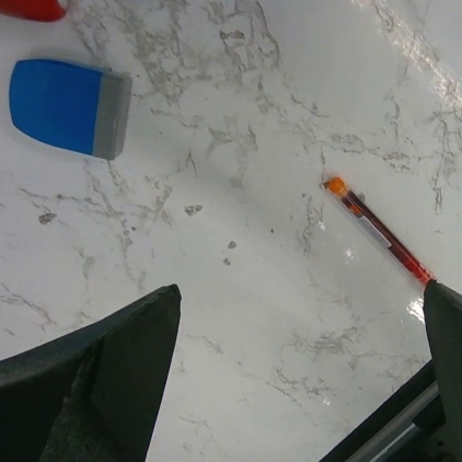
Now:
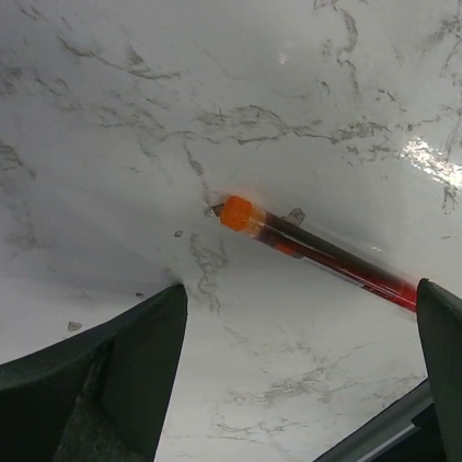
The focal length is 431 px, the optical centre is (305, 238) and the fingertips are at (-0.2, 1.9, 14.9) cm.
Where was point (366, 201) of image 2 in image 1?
[396, 197]
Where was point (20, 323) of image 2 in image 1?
[208, 235]
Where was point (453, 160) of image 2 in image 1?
[440, 181]
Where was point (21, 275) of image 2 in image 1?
[224, 203]
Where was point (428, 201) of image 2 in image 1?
[427, 204]
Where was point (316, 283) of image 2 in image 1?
[365, 247]
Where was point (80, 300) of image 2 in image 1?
[243, 227]
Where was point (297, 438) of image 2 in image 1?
[325, 409]
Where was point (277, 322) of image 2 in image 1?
[337, 274]
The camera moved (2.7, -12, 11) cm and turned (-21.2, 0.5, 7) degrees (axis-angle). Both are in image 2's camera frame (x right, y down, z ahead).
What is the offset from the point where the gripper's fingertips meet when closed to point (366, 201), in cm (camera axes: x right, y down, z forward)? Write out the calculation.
Same point in image 1: (396, 197)
Lens distortion: small
Corrected for the turn = (396, 197) rotated by (21.2, -0.5, -7) degrees = (386, 10)
Disparity in y = 10 - 201 = -191 px
Pixels from centre = 10 - 238 = -228 px
Depth = (focal length · move down - pixels from centre · move ahead) / disparity = (431 · (-12) - (-228) · 11) / (-191) = (-5172 - (-2508)) / (-191) = -2664 / (-191) = 13.9 cm
Right of the camera = (x - centre x) · depth / focal length = (366 - 305) · 13.9 / 431 = 2.0 cm
Down from the camera = (y - centre y) · depth / focal length = (201 - 238) · 13.9 / 431 = -1.2 cm
Offset = (right, down, depth) - fingertips = (2.0, -1.2, 13.9) - (-0.2, 1.9, 14.9) = (2.2, -3.1, -1.0) cm
Between the fingers? no
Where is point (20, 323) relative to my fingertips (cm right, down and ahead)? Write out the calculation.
Same point in image 1: (208, 235)
Lens distortion: small
Corrected for the turn = (208, 235) rotated by (21.2, -0.5, -7) degrees = (187, 81)
Disparity in y = 81 - 323 = -242 px
Pixels from centre = 81 - 238 = -157 px
Depth = (focal length · move down - pixels from centre · move ahead) / disparity = (431 · (-12) - (-157) · 11) / (-242) = (-5172 - (-1727)) / (-242) = -3445 / (-242) = 14.2 cm
Right of the camera = (x - centre x) · depth / focal length = (20 - 305) · 14.2 / 431 = -9.4 cm
Down from the camera = (y - centre y) · depth / focal length = (323 - 238) · 14.2 / 431 = 2.8 cm
Offset = (right, down, depth) - fingertips = (-9.4, 2.8, 14.2) - (-0.2, 1.9, 14.9) = (-9.2, 0.9, -0.7) cm
Between the fingers? no
